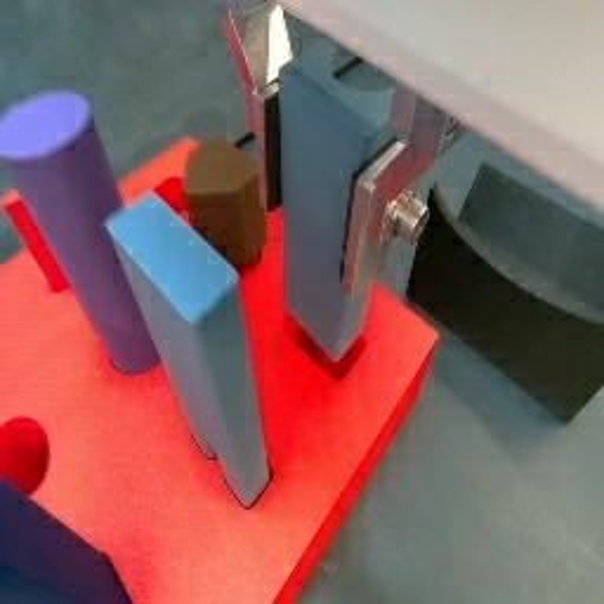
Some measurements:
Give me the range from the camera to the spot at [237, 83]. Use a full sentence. The camera is separated from the spot at [237, 83] by 374 mm.
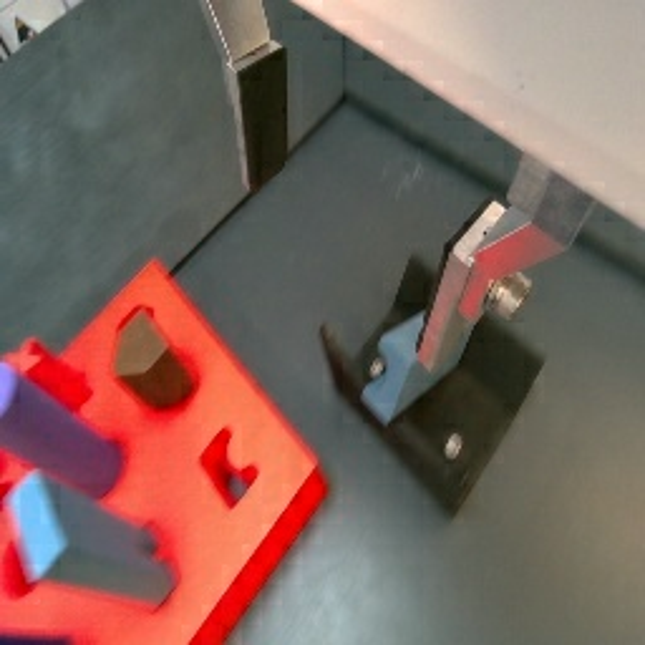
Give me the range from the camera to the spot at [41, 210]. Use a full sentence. The camera is separated from the spot at [41, 210] by 382 mm.
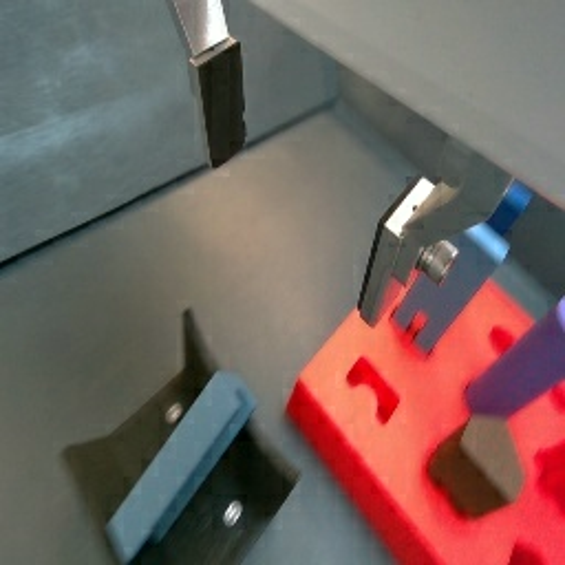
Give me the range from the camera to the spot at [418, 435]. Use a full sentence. The camera is separated from the spot at [418, 435] by 272 mm.
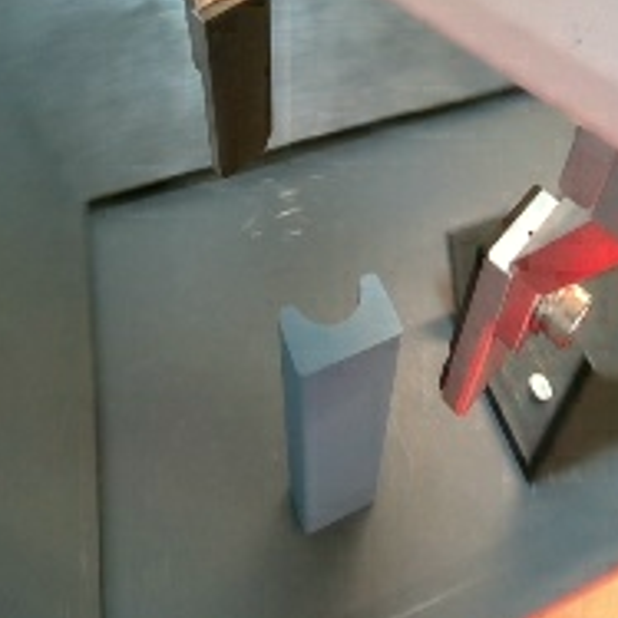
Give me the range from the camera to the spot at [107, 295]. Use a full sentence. The camera is separated from the spot at [107, 295] by 320 mm.
